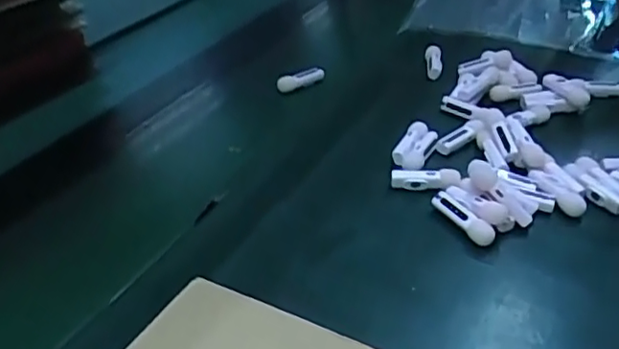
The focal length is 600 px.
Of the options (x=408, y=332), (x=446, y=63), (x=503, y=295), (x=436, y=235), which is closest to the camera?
(x=408, y=332)

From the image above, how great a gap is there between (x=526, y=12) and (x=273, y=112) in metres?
0.392

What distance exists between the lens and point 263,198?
0.579m

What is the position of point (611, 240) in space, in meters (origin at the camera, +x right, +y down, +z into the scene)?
(0.262, 0.057, 0.524)

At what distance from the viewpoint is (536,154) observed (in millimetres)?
581

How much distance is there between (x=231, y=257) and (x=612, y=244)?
1.070 feet

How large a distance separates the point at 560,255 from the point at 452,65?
0.307 meters

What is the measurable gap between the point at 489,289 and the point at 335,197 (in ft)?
0.496

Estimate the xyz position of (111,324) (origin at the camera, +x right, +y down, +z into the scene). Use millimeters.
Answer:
(-147, 111, 448)

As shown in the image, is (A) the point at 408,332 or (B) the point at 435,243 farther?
(B) the point at 435,243

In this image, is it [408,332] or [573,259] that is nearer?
[408,332]

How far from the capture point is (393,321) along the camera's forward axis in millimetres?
434

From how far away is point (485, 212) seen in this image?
0.513 metres

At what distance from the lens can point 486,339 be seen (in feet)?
1.418

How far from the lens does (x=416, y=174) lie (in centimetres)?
56.6

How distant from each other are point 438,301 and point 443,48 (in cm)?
40.2

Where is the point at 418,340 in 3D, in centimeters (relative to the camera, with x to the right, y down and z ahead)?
(7.6, 11.7, 42.5)

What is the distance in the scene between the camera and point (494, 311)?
1.497 ft

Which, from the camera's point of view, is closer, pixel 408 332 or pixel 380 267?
pixel 408 332

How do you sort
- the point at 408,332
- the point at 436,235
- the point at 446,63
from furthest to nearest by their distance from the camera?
the point at 446,63
the point at 436,235
the point at 408,332

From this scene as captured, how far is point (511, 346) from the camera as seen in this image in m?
0.429

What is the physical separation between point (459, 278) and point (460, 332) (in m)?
0.058

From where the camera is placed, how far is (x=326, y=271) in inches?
18.35
